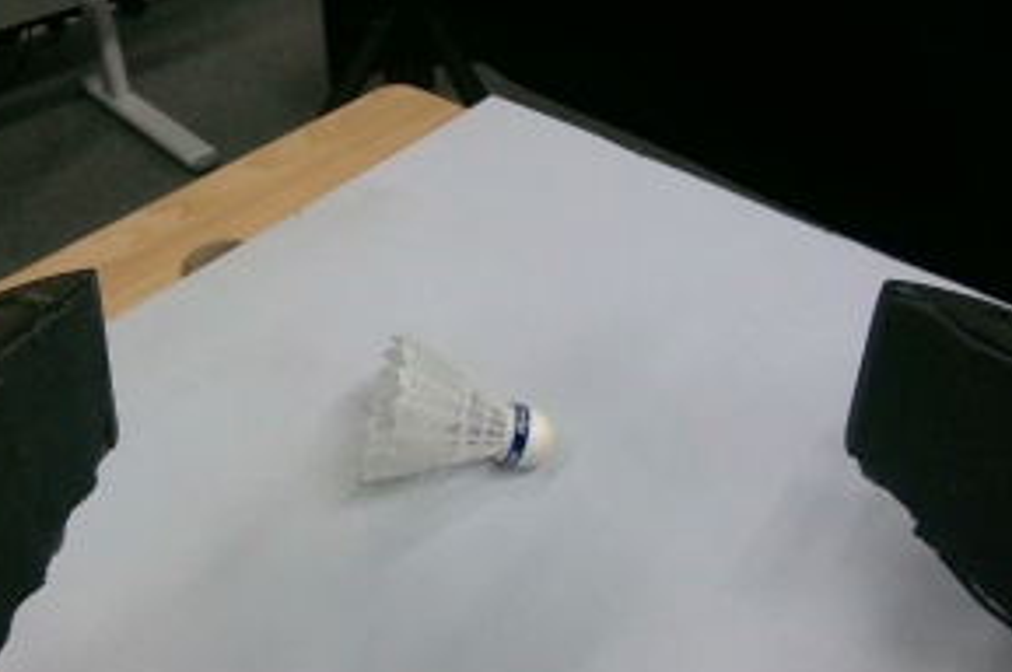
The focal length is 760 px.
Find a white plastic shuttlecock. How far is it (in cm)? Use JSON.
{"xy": [442, 425], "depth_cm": 29.8}
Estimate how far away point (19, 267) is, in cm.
138.1
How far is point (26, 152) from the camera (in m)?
1.660
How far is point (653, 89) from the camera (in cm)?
131.5
